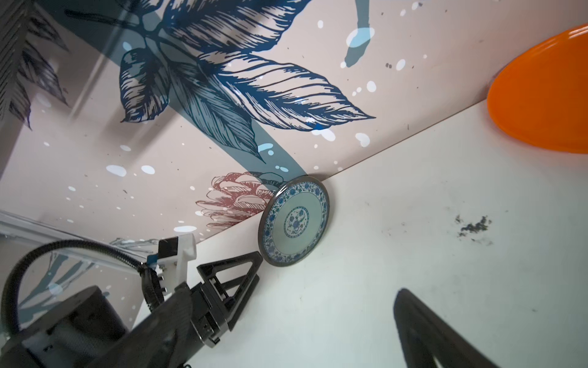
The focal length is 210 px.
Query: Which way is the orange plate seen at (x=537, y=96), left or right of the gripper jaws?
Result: right
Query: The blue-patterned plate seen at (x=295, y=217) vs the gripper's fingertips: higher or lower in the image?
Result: The blue-patterned plate seen at (x=295, y=217) is higher in the image.
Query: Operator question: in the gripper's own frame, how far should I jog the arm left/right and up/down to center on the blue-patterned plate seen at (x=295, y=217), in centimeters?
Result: Shift 0.7 cm right and 12.8 cm down.
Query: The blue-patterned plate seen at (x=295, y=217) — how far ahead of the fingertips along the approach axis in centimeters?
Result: Around 23.2 cm forward.
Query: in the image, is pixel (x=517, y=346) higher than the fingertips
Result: No.
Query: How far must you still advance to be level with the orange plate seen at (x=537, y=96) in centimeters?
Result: About 16.5 cm along the axis.
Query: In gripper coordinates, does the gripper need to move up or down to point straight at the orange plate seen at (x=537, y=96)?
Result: It's up.
